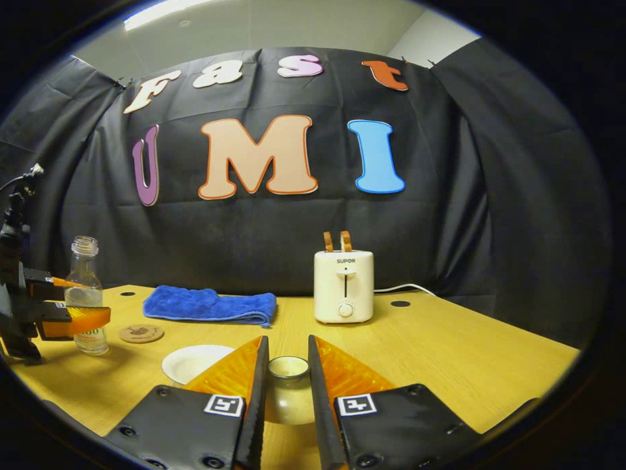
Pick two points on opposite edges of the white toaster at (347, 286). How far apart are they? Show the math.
Physical size ≈ 13.1 cm
Edge pixels: (313, 286), (373, 286)
Size in the image = 373 - 313 = 60 px
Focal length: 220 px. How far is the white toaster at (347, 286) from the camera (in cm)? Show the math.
Distance from the camera = focal length · physical size / size in the image = 220 · 13.1 / 60 = 48.0 cm
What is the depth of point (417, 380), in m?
0.191
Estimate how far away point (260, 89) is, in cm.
64.9
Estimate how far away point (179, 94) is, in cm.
63.2
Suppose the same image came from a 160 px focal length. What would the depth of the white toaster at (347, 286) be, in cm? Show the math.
Distance from the camera = focal length · physical size / size in the image = 160 · 13.1 / 60 = 34.9 cm
